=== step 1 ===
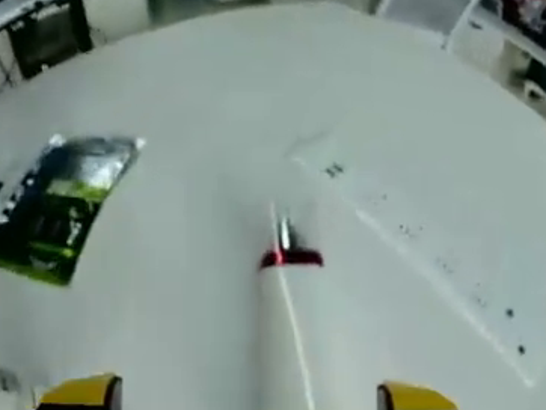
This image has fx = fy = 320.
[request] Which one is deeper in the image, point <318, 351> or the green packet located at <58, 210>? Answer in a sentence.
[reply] Checking the green packet located at <58, 210> against point <318, 351>, the farther from the camera turns out to be the green packet located at <58, 210>.
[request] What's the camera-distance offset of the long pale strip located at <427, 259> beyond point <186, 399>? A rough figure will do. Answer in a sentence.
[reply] The front-to-back separation from point <186, 399> back to the long pale strip located at <427, 259> is 8 cm.
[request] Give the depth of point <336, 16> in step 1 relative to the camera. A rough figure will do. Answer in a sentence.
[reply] From the look of it, point <336, 16> in step 1 is 67 cm from the camera.
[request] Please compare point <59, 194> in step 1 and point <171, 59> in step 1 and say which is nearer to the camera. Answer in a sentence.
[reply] Between point <171, 59> in step 1 and point <59, 194> in step 1, the nearer to the camera turns out to be point <59, 194> in step 1.
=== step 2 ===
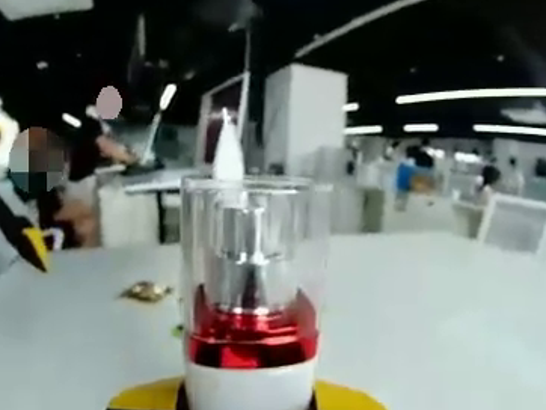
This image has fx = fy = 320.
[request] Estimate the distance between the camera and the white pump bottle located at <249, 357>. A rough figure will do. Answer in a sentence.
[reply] The camera is separated from the white pump bottle located at <249, 357> by 7 cm.
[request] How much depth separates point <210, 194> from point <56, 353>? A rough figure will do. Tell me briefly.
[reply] Relative to point <210, 194>, point <56, 353> is further back by 14 cm.
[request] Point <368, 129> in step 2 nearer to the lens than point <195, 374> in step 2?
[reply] No
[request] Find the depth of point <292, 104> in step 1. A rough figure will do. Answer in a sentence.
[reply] From the lens, point <292, 104> in step 1 is about 35 cm away.
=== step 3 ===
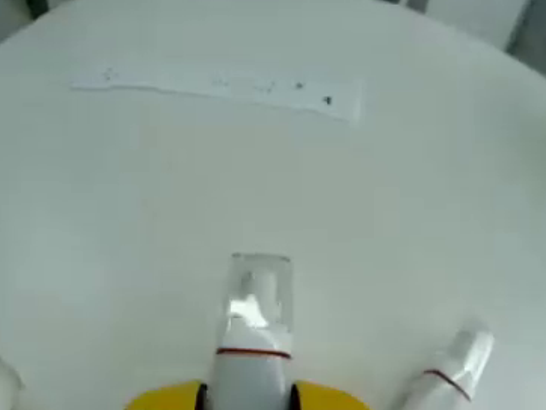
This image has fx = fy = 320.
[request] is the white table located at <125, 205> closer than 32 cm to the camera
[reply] Yes
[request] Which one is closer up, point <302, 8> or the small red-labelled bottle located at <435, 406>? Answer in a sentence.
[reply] Of point <302, 8> and the small red-labelled bottle located at <435, 406>, the shallower in depth is the small red-labelled bottle located at <435, 406>.
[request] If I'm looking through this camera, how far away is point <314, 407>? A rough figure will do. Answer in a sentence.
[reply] In this image, the depth of point <314, 407> is roughly 8 cm.
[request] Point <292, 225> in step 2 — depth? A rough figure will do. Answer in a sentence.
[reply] The distance between the lens and point <292, 225> in step 2 is 8 cm.
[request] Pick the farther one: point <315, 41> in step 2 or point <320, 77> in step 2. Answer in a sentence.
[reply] Out of point <315, 41> in step 2 and point <320, 77> in step 2, the one further from the camera is point <320, 77> in step 2.
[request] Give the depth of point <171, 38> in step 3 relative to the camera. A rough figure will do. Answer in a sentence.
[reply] Point <171, 38> in step 3 has a depth from the camera of 36 cm.
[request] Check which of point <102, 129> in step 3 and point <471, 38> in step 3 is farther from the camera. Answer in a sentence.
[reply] Of point <102, 129> in step 3 and point <471, 38> in step 3, the one sitting further away is point <471, 38> in step 3.
